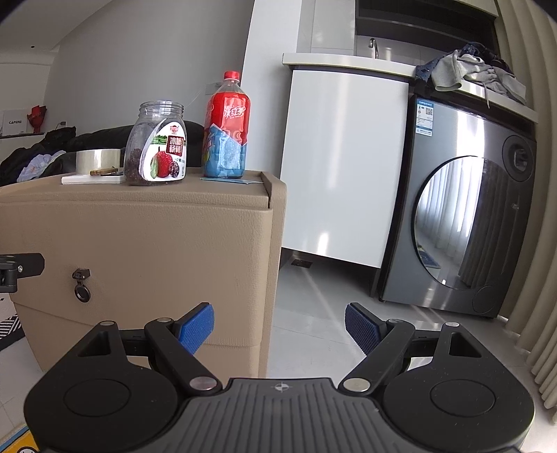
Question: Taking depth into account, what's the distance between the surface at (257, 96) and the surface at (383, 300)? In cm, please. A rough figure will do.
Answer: 105

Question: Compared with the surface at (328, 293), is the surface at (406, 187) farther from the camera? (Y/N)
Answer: N.

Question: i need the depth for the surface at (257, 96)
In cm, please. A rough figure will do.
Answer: 104

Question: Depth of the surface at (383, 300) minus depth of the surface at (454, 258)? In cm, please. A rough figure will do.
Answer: 15

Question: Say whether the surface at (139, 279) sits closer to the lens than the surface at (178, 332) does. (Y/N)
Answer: N.

